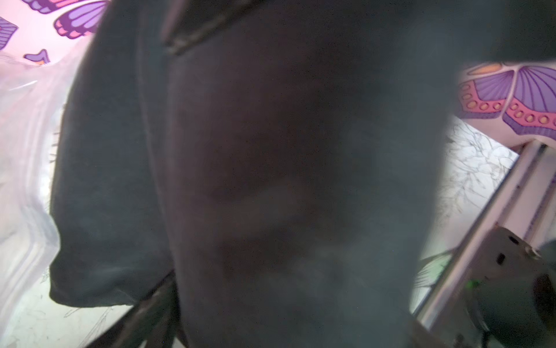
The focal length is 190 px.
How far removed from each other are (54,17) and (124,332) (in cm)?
61.9

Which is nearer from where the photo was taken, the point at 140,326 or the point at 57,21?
the point at 140,326

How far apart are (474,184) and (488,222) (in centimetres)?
5.6

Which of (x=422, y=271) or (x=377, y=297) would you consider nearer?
(x=377, y=297)

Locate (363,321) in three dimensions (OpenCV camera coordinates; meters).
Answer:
(0.021, 0.030, 0.042)

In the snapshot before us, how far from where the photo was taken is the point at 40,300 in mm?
201

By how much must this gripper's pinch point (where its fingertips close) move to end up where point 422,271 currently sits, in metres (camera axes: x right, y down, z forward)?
(0.180, 0.060, 0.131)

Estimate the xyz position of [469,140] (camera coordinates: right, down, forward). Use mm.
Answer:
(339, -47, 327)

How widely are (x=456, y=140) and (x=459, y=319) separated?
0.259m

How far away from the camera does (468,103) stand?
36.0 cm

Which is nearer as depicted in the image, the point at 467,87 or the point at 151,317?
the point at 151,317

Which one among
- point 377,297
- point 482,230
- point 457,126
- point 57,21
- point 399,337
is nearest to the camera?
point 377,297

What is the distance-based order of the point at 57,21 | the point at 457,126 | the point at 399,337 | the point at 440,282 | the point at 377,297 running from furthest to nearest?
the point at 57,21 → the point at 457,126 → the point at 440,282 → the point at 399,337 → the point at 377,297

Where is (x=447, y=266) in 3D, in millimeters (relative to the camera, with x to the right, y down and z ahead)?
(211, 106, 228)

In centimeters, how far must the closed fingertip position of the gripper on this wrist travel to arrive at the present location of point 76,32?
63.3

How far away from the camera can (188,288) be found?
0.075m

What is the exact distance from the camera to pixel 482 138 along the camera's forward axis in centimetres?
33.0

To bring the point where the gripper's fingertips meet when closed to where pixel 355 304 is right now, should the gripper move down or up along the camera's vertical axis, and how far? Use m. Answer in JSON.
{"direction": "up", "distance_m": 0.025}

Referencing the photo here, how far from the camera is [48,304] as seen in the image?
0.199m

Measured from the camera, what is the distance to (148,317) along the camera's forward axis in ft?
0.225

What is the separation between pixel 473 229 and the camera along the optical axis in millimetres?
250

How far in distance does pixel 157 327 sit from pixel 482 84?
521mm

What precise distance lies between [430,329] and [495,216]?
17.7 cm

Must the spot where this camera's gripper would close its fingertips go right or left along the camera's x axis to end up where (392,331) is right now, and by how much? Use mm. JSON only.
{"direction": "right", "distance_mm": 36}

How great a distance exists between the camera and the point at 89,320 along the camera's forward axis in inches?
7.63

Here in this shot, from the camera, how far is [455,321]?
199 mm
